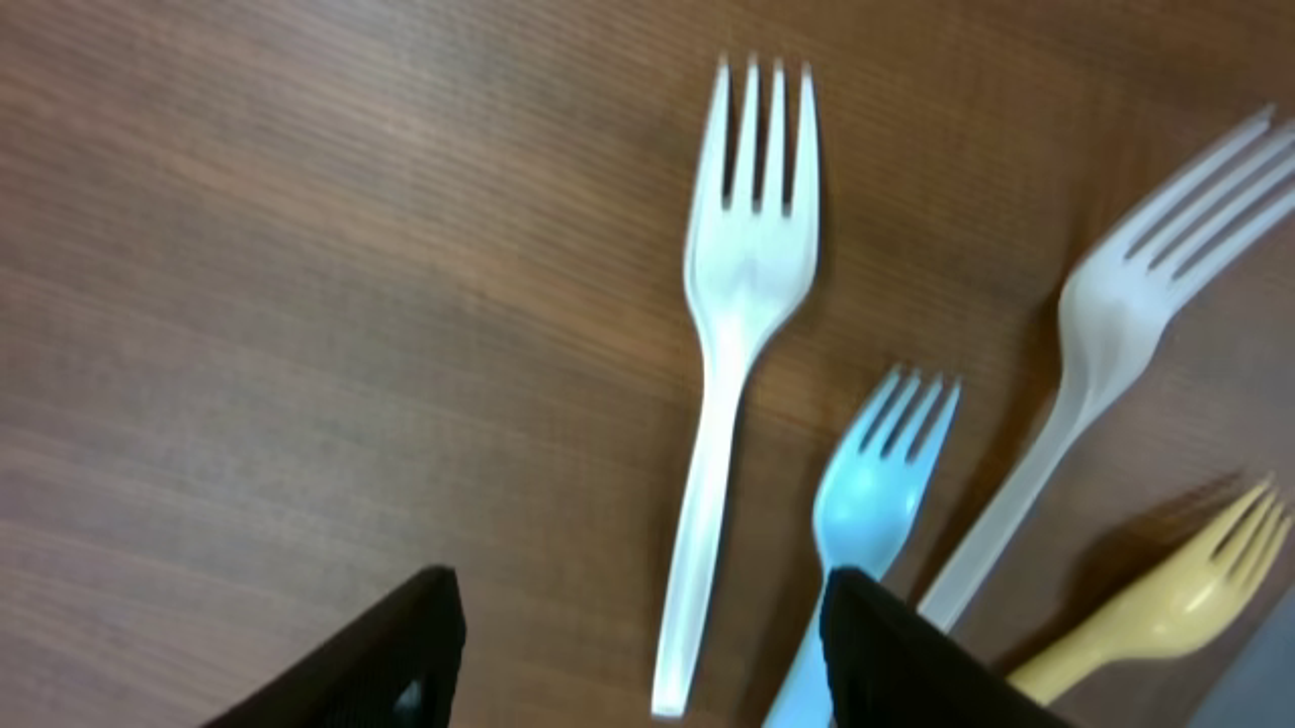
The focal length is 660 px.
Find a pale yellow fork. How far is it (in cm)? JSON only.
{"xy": [1180, 605], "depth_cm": 16.2}
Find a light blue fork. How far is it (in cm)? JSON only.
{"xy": [883, 464], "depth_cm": 15.8}
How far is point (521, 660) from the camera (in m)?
0.18
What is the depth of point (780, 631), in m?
0.18
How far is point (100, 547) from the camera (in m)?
0.17
